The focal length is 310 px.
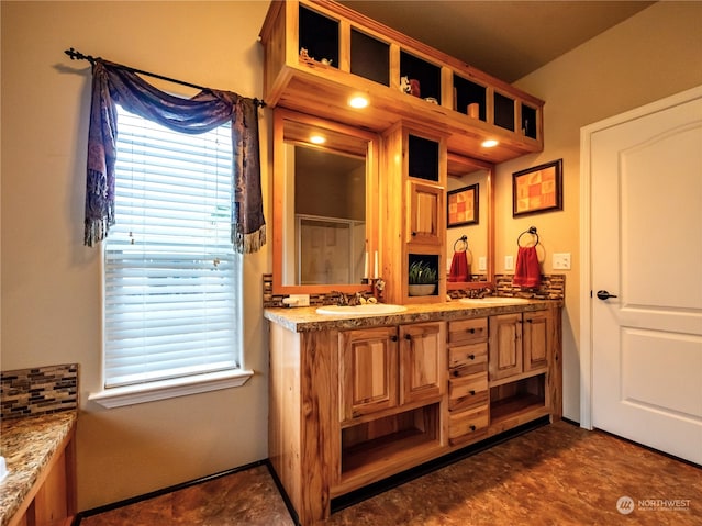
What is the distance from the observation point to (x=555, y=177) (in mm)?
2348

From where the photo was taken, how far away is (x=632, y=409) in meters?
1.97

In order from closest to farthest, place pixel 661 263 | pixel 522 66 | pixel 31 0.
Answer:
pixel 31 0, pixel 661 263, pixel 522 66

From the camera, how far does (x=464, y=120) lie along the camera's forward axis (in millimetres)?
2020

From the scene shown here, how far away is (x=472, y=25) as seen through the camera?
208cm

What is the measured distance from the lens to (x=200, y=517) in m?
1.40

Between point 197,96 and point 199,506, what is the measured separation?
2.04 metres

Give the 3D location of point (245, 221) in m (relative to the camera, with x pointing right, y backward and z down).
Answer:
(-0.58, -1.69, -0.23)

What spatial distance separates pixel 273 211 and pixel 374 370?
106 centimetres

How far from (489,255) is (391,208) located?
1.19m

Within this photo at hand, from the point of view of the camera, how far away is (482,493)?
1.53m

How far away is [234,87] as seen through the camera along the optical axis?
1755 mm

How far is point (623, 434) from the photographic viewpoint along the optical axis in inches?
78.8

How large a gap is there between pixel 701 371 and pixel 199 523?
2.71 m

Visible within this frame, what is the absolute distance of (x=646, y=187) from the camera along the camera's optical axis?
1912mm

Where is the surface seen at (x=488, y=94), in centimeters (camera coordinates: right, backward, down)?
(97, -218, -119)

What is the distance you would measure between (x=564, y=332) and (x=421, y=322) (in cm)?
143

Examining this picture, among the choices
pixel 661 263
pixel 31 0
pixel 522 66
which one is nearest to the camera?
pixel 31 0

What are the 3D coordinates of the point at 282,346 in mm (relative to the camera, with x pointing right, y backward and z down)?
(-346, -1570, 424)

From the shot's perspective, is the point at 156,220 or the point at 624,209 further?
the point at 624,209

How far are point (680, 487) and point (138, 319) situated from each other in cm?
286

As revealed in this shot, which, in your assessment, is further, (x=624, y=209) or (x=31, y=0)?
(x=624, y=209)

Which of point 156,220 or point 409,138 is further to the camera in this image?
point 409,138
